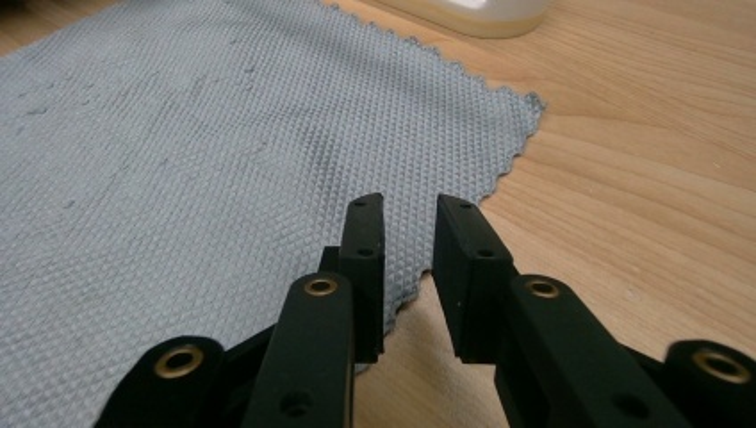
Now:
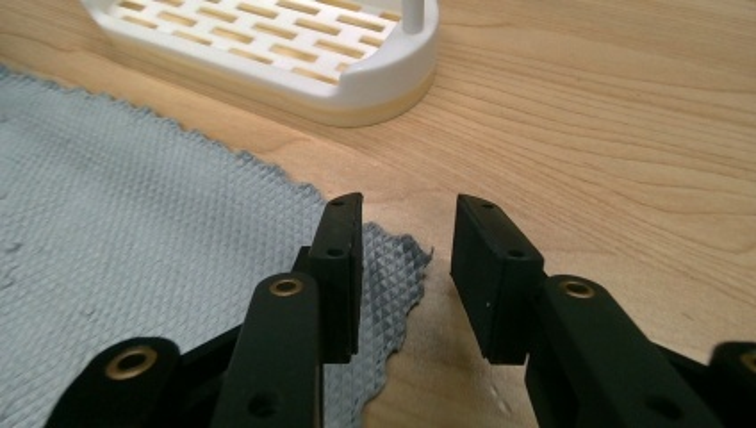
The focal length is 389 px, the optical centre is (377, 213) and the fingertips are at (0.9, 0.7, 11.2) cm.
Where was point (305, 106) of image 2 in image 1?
[455, 16]
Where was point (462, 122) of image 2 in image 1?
[563, 46]
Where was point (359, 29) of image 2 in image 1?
out of view
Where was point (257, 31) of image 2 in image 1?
out of view
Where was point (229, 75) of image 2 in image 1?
out of view
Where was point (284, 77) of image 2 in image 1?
out of view
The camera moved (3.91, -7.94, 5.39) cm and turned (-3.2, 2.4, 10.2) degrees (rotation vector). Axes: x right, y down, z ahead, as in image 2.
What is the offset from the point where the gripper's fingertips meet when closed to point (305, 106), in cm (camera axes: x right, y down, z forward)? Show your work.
Match in image 1: (455, 16)
Lens distortion: small
With the camera's turn undone = (455, 16) rotated by (3.2, -2.4, -10.2) degrees = (402, -20)
Disparity in y = -20 - 106 = -126 px
Pixels from centre = -20 - 213 = -233 px
Depth = (focal length * move down - pixels from centre * move ahead) / disparity = (389 * (-7.94) - (-233) * 5.39) / (-126) = (-3088.66 - (-1255.87)) / (-126) = -1832.79 / (-126) = 14.5 cm
Right of the camera = (x - centre x) * depth / focal length = (305 - 377) * 14.5 / 389 = -2.7 cm
Down from the camera = (y - centre y) * depth / focal length = (106 - 213) * 14.5 / 389 = -4.0 cm
From the fingertips = (right, down, depth) - fingertips = (-2.7, -4.0, 14.5) - (0.9, 0.7, 11.2) = (-3.6, -4.7, 3.3) cm
Is that point where the fingertips would close? no
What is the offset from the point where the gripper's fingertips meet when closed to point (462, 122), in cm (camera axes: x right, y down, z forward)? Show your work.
Match in image 1: (563, 46)
Lens distortion: small
With the camera's turn undone = (563, 46) rotated by (3.2, -2.4, -10.2) degrees = (514, -7)
Disparity in y = -7 - 122 = -129 px
Pixels from centre = -7 - 213 = -220 px
Depth = (focal length * move down - pixels from centre * move ahead) / disparity = (389 * (-7.94) - (-220) * 5.39) / (-129) = (-3088.66 - (-1185.8)) / (-129) = -1902.86 / (-129) = 14.8 cm
Right of the camera = (x - centre x) * depth / focal length = (462 - 377) * 14.8 / 389 = 3.2 cm
Down from the camera = (y - centre y) * depth / focal length = (122 - 213) * 14.8 / 389 = -3.5 cm
From the fingertips = (right, down, depth) - fingertips = (3.2, -3.5, 14.8) - (0.9, 0.7, 11.2) = (2.3, -4.2, 3.6) cm
Is that point where the fingertips would close? no
